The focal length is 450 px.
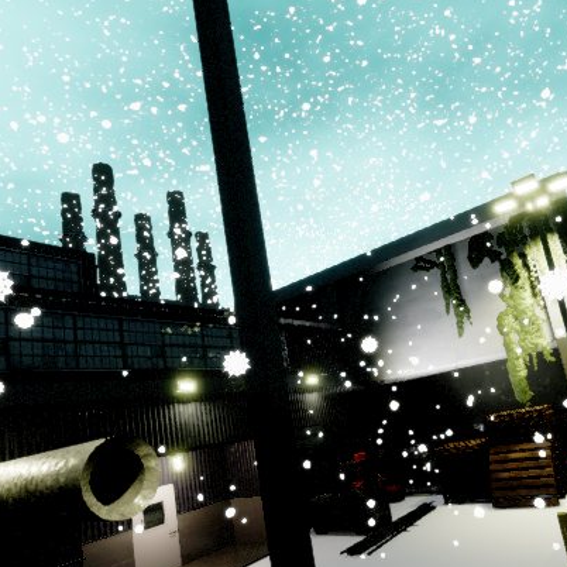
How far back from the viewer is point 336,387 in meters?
18.9

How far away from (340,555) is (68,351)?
8.70 m

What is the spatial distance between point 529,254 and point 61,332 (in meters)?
15.4

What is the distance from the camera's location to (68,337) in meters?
11.7

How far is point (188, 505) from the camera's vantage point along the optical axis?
47.0 feet

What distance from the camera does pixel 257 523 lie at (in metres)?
14.5

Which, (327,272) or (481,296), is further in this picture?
(327,272)

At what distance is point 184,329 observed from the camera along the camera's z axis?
14.3 metres

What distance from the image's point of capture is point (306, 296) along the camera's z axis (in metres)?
23.5

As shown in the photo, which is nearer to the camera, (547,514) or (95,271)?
(547,514)

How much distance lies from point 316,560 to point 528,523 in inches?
228

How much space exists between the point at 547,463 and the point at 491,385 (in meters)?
8.26

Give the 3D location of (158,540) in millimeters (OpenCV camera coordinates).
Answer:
(-3695, 7783, 13285)

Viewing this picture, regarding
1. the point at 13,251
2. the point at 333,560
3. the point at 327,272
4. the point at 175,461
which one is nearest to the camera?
the point at 333,560

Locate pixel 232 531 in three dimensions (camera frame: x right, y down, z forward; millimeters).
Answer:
(-1746, 8660, 15124)

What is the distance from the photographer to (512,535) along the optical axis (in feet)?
33.2

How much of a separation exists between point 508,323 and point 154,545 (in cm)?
1455

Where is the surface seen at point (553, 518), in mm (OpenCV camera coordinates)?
(7304, 6342, 10752)

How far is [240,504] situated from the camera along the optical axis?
15.2 m

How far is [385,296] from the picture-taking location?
2066 cm

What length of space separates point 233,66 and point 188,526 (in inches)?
568

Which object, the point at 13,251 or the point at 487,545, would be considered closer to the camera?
the point at 487,545

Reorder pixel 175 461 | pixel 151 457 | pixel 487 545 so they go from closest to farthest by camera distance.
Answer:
pixel 151 457
pixel 487 545
pixel 175 461
